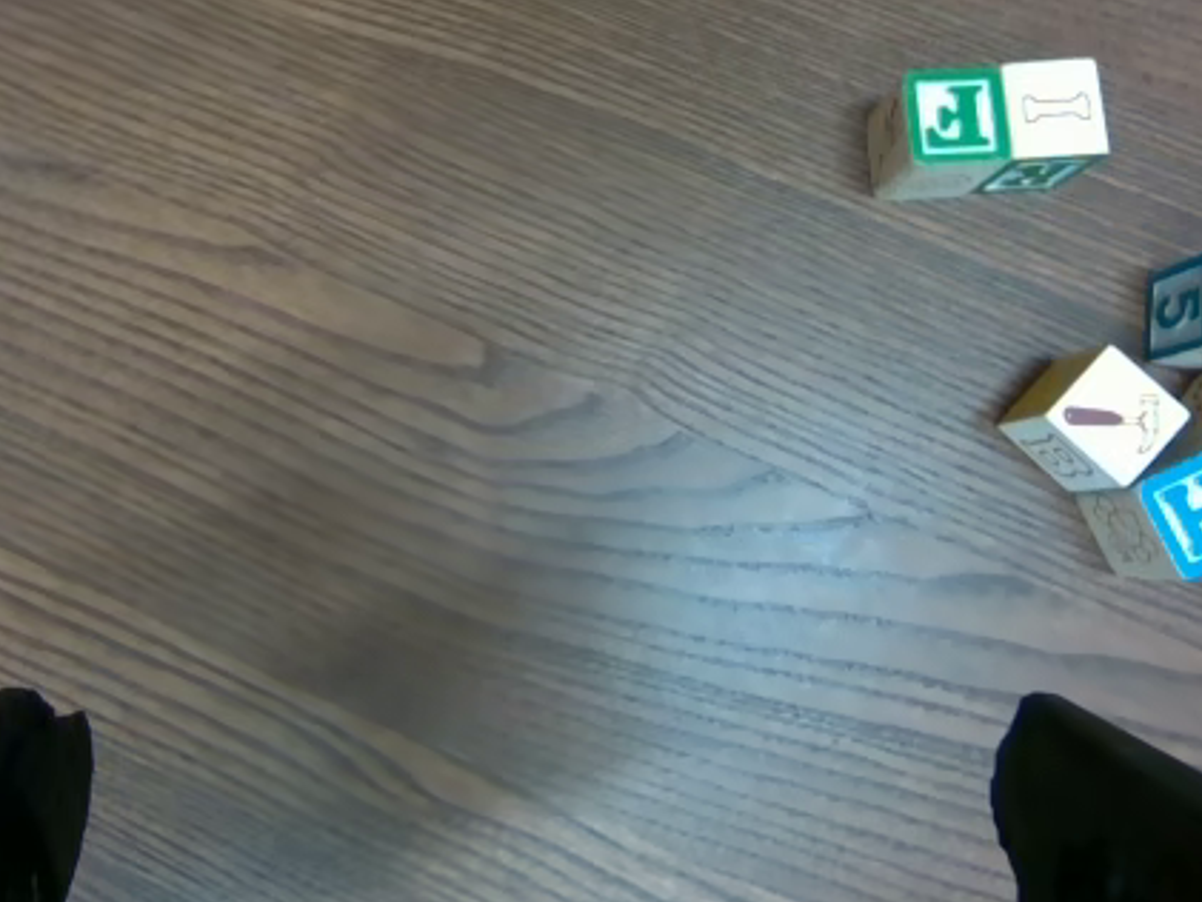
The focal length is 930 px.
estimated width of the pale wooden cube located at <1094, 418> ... 0.038m
